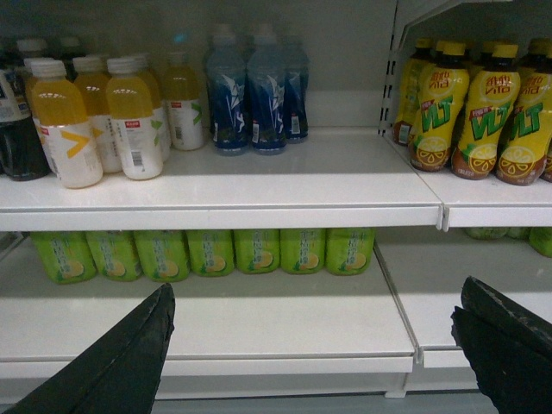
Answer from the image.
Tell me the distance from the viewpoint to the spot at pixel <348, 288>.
About 0.728 m
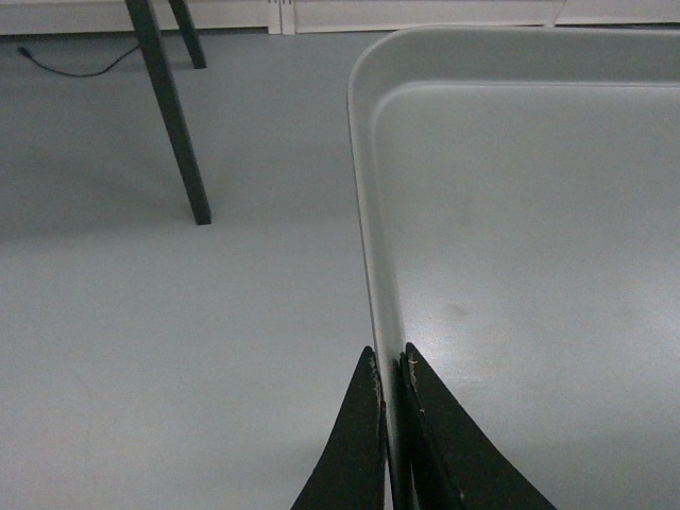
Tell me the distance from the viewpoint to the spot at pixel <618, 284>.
About 0.117 m
